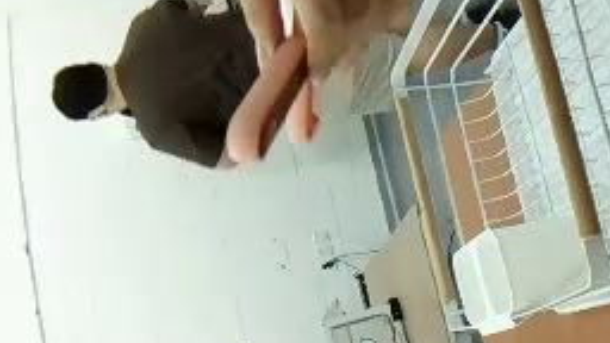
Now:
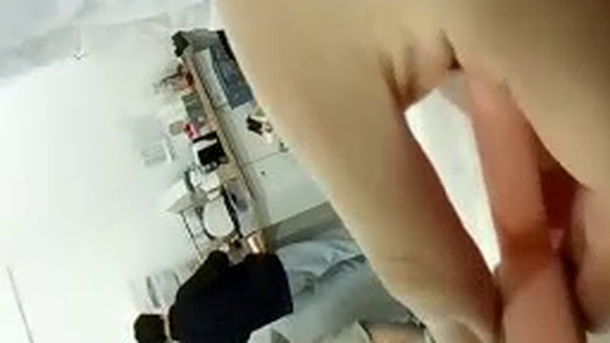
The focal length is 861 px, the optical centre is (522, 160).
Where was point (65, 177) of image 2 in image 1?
out of view
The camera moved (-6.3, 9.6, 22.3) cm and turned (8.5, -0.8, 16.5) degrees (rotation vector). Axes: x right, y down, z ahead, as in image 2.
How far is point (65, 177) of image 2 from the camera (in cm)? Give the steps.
In image 1: out of view, so can't triangulate
Depth by eye ≈ 460.1 cm
